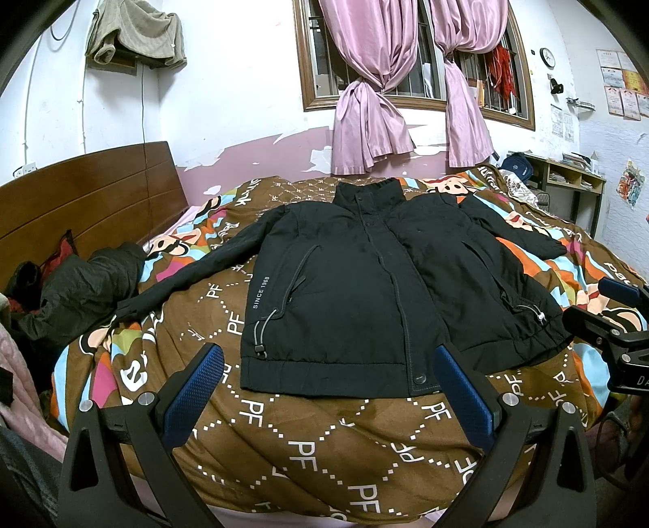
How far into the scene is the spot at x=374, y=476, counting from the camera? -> Roughly 5.2 in from the viewpoint.
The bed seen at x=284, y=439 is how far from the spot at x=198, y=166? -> Just about 59.3 in.
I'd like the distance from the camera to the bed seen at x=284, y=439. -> Estimated at 6.5 in.
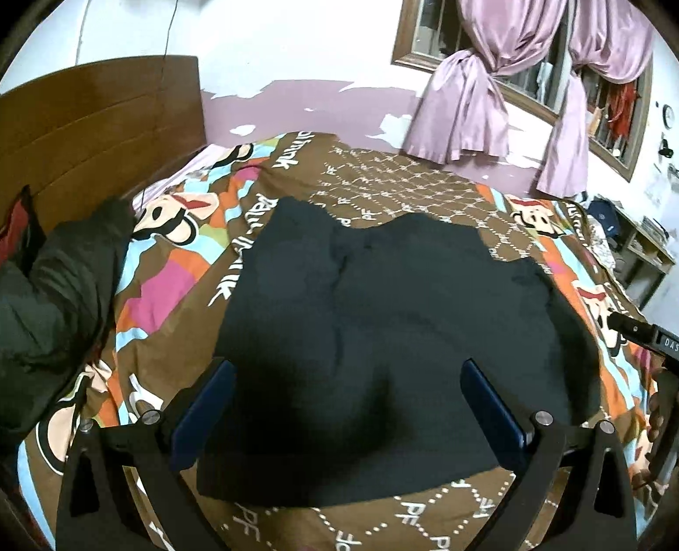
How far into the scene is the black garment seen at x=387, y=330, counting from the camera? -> Roughly 8.7 in from the viewpoint.
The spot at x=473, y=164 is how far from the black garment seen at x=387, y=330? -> Just about 45.3 in.
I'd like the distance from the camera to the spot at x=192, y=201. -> Estimated at 23.0 in.
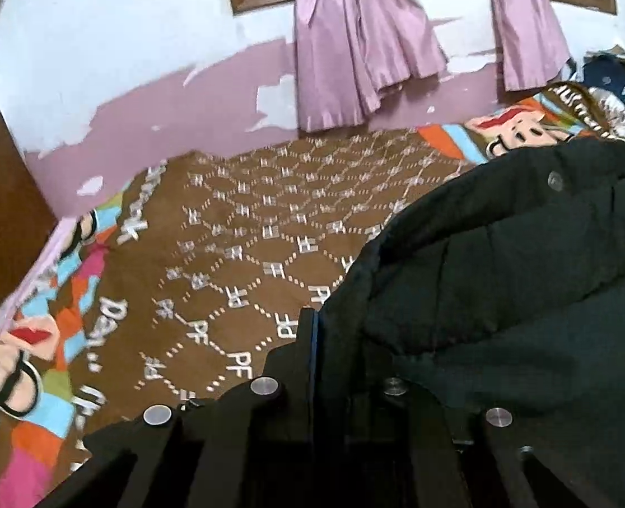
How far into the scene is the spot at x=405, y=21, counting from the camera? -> Roughly 30.6 in from the viewpoint.
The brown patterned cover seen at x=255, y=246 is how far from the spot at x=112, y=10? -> Just about 33.2 in.
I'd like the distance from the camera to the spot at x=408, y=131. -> Estimated at 31.6 in.
